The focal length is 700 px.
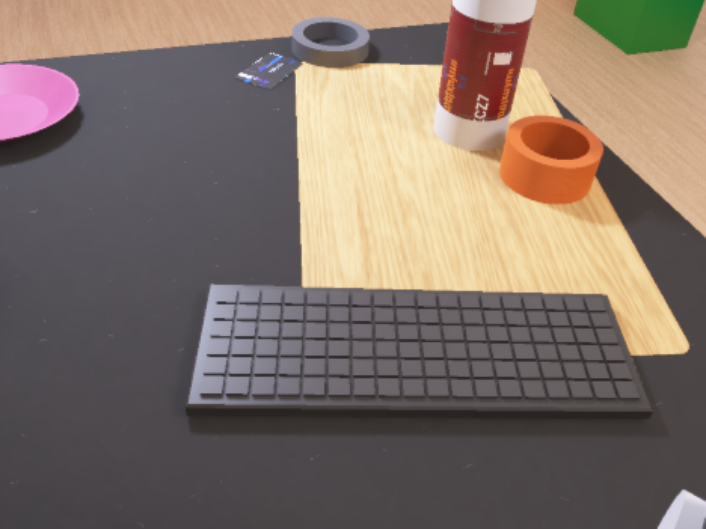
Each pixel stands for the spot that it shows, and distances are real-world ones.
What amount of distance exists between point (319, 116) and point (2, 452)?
20.19 inches

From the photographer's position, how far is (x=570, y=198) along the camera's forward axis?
0.749 meters

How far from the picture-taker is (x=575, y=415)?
1.768ft

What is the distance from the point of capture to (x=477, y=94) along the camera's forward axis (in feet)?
2.531

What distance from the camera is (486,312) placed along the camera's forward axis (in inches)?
23.70

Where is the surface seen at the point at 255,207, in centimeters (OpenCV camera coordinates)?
(-9.9, -5.8, 72.1)

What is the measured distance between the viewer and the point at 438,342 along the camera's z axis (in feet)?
1.883

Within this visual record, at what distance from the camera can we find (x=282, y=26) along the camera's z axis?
254.8cm

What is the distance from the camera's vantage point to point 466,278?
658mm

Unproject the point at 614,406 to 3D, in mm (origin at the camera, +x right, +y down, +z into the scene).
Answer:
(204, 110, 538)

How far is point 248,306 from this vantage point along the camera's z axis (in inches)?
23.37

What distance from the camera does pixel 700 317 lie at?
0.636 m

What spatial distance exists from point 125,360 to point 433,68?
606mm

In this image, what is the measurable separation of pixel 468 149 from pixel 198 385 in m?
0.442

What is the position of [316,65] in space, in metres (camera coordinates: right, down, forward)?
(-0.049, -0.269, 0.952)
